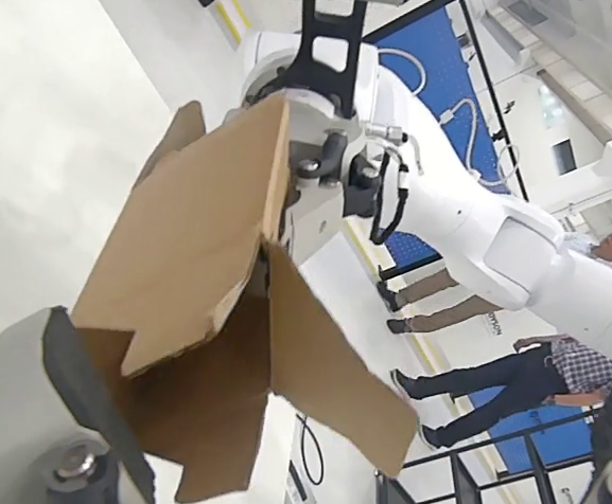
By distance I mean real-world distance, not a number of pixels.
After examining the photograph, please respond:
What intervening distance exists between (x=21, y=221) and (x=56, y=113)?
0.418 feet

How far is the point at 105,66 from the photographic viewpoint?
1.912 feet

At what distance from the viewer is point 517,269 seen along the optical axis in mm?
528

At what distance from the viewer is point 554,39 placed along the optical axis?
6.085 m

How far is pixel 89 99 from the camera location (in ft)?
1.750

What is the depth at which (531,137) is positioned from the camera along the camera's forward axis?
5.756 meters

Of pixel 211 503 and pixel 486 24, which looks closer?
pixel 211 503

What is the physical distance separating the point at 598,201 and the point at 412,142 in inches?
234.57

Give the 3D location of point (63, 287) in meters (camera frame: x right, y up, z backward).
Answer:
(-0.185, -0.028, -0.409)

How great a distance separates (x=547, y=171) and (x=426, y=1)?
3.758 meters

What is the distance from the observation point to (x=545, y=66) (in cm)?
593.3

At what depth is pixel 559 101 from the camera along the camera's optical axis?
227.79 inches

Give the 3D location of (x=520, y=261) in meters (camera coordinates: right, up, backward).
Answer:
(0.229, -0.008, -0.527)

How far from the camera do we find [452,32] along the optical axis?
2.644 metres

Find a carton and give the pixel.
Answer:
(197, 266)

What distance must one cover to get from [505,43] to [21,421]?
685.9cm

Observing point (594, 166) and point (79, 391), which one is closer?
point (79, 391)

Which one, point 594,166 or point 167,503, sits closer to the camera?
point 167,503
